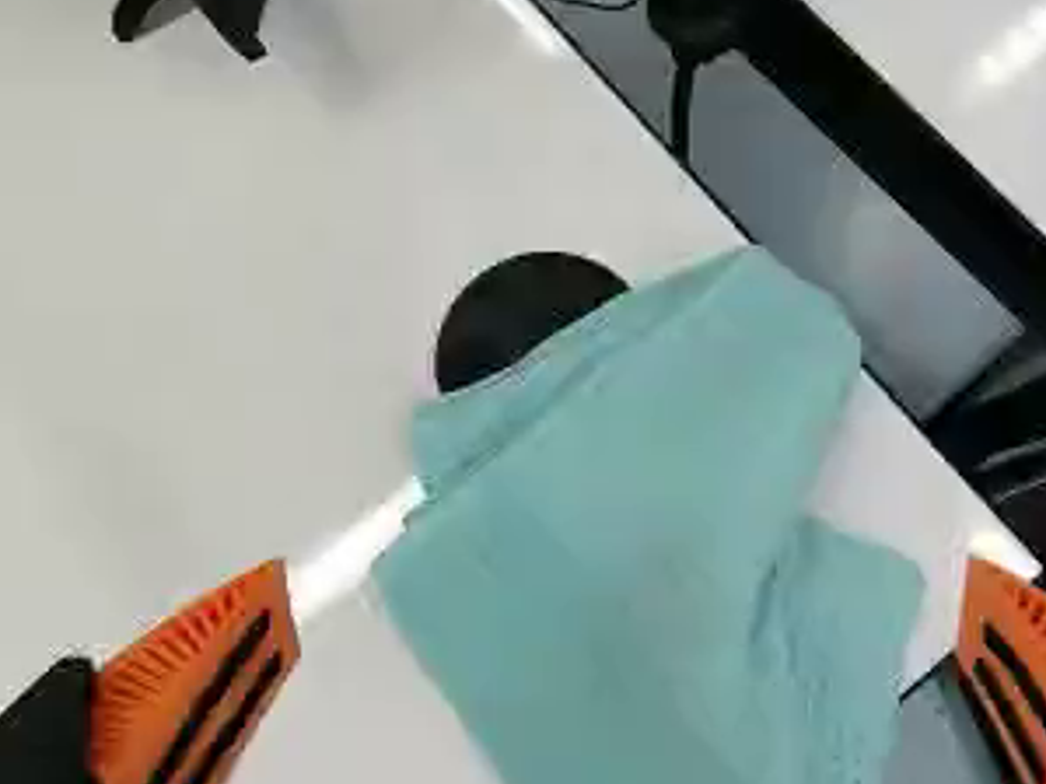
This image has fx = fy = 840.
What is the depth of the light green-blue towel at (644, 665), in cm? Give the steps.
True span ~ 16.5 cm
Endpoints: (483, 757), (873, 537)
Span in pixels = sqrt((873 - 483)**2 + (757 - 537)**2) = 448 px
Depth = focal length * true span / span in pixels = 840 * 16.5 / 448 = 30.9 cm
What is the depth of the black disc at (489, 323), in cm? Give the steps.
True span ~ 7.4 cm
Endpoints: (435, 359), (587, 259)
Span in pixels = sqrt((587 - 435)**2 + (359 - 259)**2) = 182 px
Depth = focal length * true span / span in pixels = 840 * 7.4 / 182 = 34.2 cm
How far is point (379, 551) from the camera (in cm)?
32.5
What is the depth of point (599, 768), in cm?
29.8
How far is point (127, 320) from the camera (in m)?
0.35
